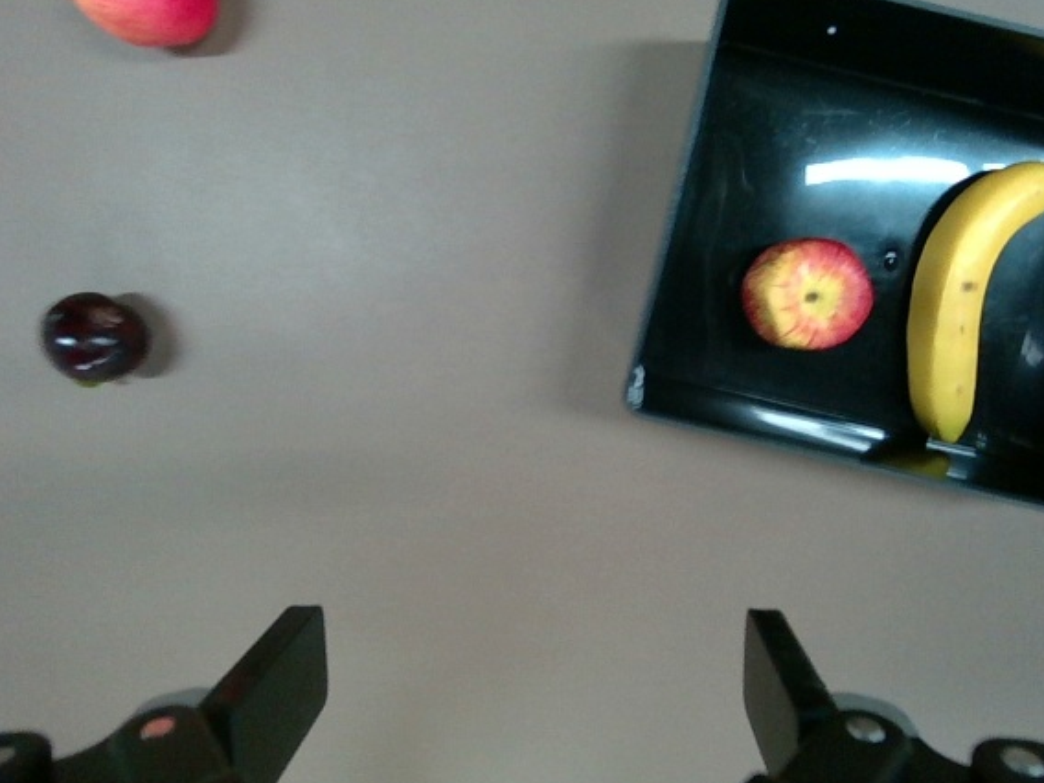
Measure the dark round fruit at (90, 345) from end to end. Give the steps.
True size ≈ 5.8 cm
Edge pixels: (74, 379), (113, 300)
Size in the image = √((113 − 74)² + (379 − 300)²) = 88 px
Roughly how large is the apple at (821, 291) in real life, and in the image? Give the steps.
True size ≈ 7.4 cm
Edge pixels: (743, 303), (871, 285)
Size in the image = √((871 − 743)² + (303 − 285)²) = 129 px
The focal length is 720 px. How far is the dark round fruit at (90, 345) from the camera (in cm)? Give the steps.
Distance from the camera = focal length × true size ÷ size in the image = 720 × 5.8 ÷ 88 = 47.5 cm
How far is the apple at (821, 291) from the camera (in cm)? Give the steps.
Distance from the camera = focal length × true size ÷ size in the image = 720 × 7.4 ÷ 129 = 41.3 cm
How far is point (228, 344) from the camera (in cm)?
50.4
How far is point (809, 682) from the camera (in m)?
0.12
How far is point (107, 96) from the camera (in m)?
0.48
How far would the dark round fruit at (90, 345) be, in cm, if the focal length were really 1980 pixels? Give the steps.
Distance from the camera = focal length × true size ÷ size in the image = 1980 × 5.8 ÷ 88 = 130.5 cm
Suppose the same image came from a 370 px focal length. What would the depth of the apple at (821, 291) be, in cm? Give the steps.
Distance from the camera = focal length × true size ÷ size in the image = 370 × 7.4 ÷ 129 = 21.2 cm
